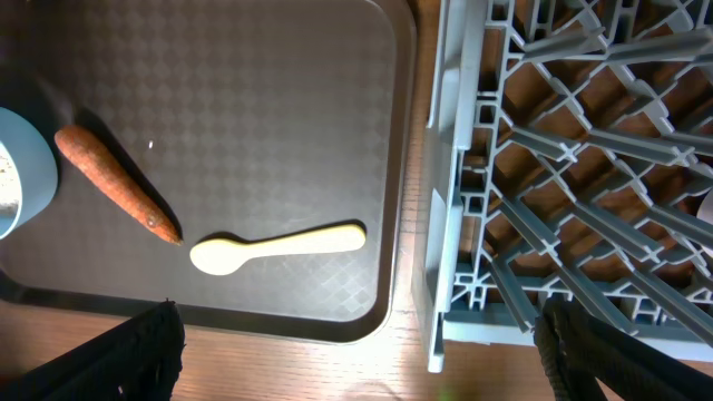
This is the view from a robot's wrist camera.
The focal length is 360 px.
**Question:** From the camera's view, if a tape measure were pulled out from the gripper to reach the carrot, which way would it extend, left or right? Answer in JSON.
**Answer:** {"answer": "left"}

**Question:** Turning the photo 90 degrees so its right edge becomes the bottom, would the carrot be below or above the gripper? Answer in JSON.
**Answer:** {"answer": "above"}

